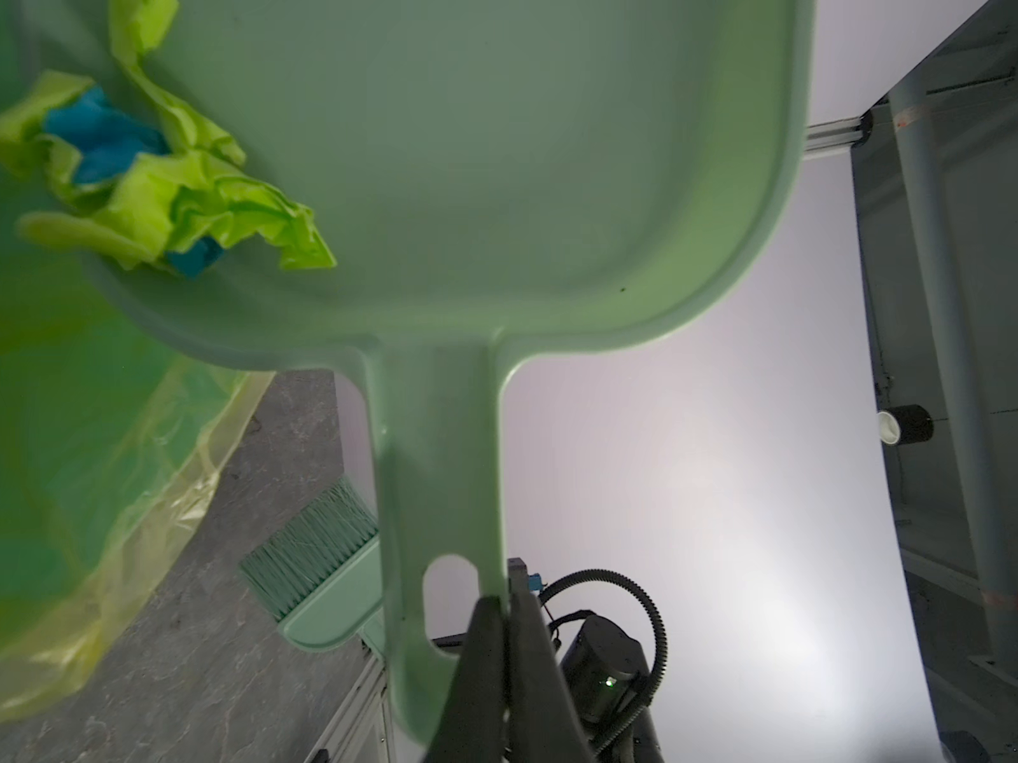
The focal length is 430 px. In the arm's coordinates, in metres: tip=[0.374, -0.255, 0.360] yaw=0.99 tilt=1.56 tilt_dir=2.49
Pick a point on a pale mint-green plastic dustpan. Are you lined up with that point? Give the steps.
Pale mint-green plastic dustpan: at (541, 163)
Where the gripper would land if it went straight down: left of the image
Gap right in the image ~ -0.076 m (measured in the arm's xy plane; from this camera angle, the point appears right of the landing spot)
Gap up in the image ~ 0.059 m
Image right, in the arm's axes = (cos(yaw), sin(yaw)) = (cos(0.99), sin(0.99)) = (0.549, 0.836)
Image up, in the arm's axes = (-sin(yaw), cos(yaw)) = (-0.836, 0.549)
Move = gap right * image right + gap up * image up = -0.076 * (0.549, 0.836) + 0.059 * (-0.836, 0.549) = (-0.091, -0.031) m
New position = tip + move = (0.374, -0.255) + (-0.091, -0.031) = (0.283, -0.286) m
Distance to move = sqrt((-0.091)**2 + (-0.031)**2) = 0.096 m
Lined up (within 0.02 m)? 0.096 >= 0.02, so no
